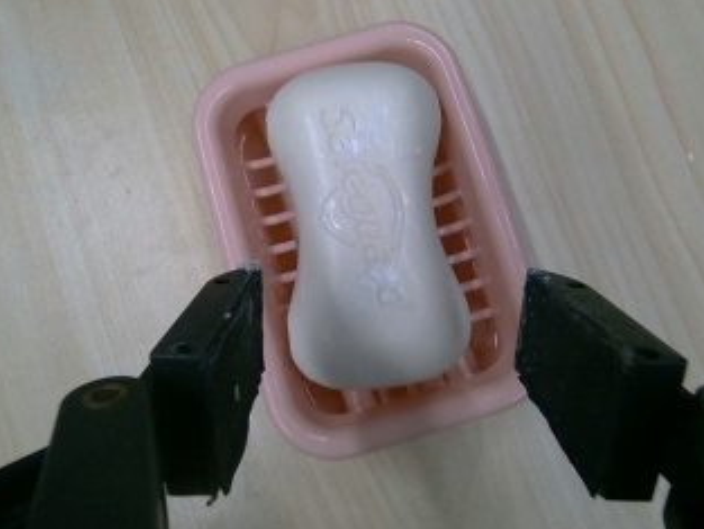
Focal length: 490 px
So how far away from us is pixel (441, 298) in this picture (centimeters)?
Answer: 12.5
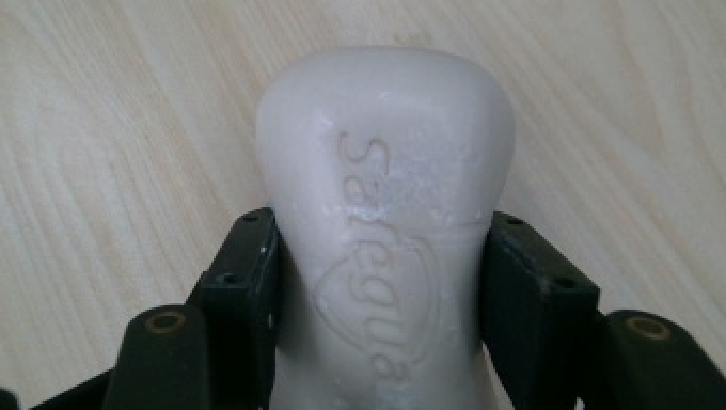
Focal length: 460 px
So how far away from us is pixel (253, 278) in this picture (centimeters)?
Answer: 7.1
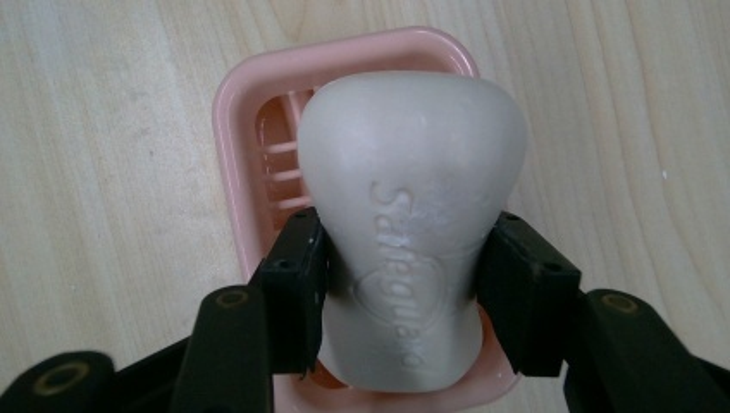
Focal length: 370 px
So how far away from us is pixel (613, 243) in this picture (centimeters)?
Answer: 15.0
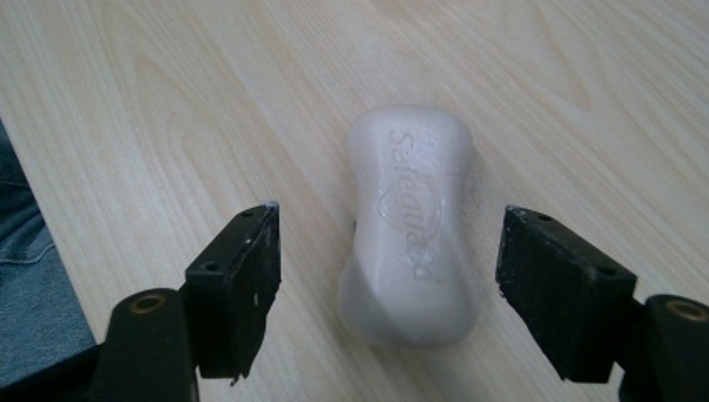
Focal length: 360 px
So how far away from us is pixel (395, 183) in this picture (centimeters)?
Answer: 13.0
